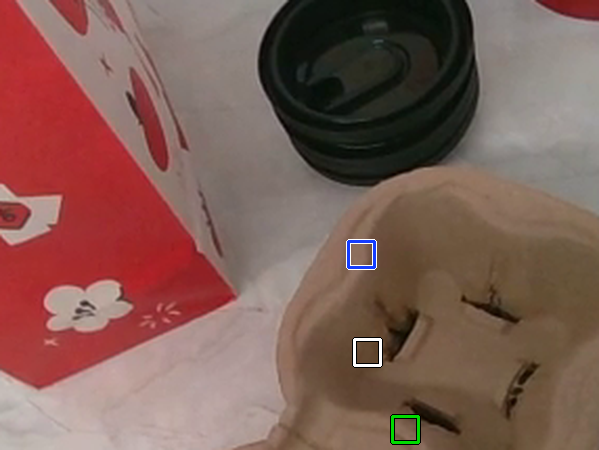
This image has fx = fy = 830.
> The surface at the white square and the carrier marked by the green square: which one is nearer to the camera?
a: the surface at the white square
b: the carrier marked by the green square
b: the carrier marked by the green square
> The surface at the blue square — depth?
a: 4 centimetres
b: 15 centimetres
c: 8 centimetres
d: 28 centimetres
d: 28 centimetres
